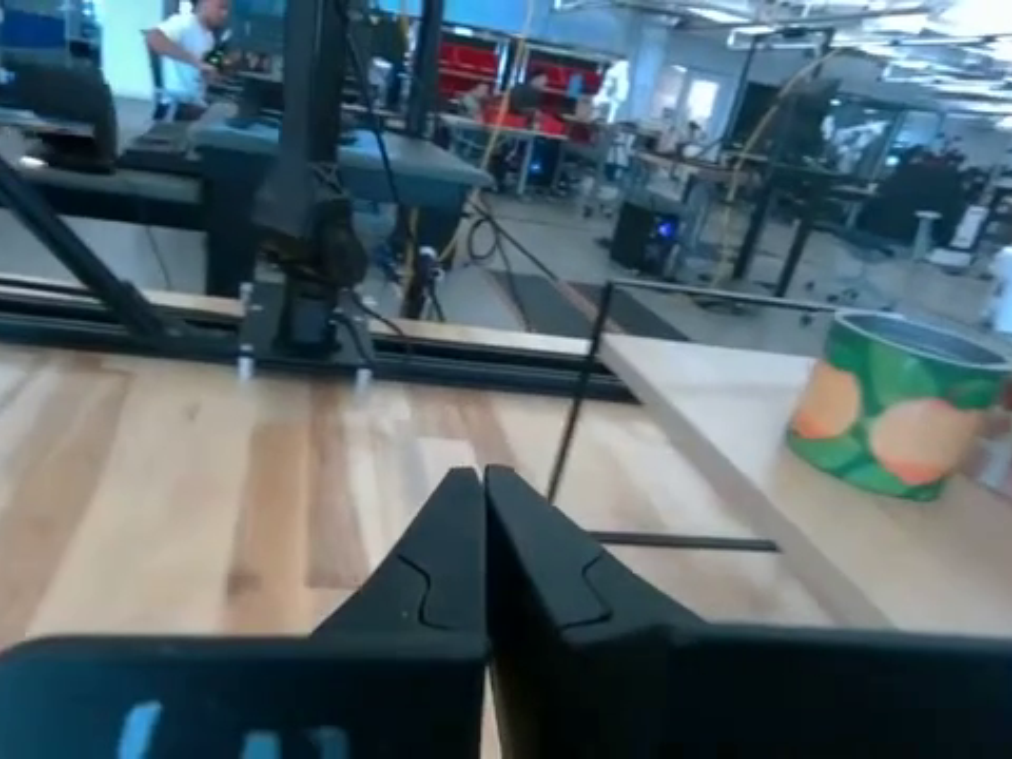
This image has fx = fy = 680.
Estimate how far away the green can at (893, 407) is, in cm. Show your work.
Real size ~ 7.2 cm
Edge pixels: (857, 485), (930, 328)
Size in pixels = sqrt((930 - 857)**2 + (485 - 328)**2) = 173 px
Distance = focal length * real size / size in pixels = 680 * 7.2 / 173 = 28.3 cm
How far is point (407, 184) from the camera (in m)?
1.159
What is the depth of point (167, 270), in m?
1.081
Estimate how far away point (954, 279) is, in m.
4.069
